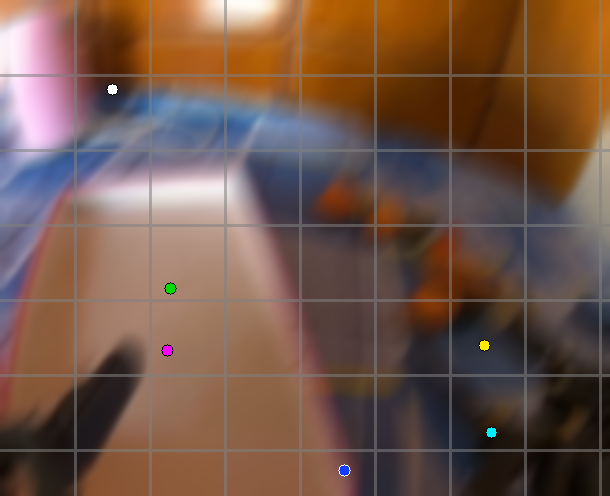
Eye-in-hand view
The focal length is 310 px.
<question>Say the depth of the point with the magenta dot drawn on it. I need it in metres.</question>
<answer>0.183</answer>
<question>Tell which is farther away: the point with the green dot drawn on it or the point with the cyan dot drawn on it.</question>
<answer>point with the green dot drawn on it</answer>
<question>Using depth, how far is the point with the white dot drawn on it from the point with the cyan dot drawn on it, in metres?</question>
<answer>0.671</answer>
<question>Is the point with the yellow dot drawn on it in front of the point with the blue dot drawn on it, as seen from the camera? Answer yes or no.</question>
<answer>no</answer>
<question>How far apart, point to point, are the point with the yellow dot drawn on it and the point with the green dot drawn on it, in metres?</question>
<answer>0.272</answer>
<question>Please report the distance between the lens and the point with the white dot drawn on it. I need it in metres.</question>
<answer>0.456</answer>
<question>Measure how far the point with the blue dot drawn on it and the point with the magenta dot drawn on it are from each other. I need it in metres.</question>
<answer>0.133</answer>
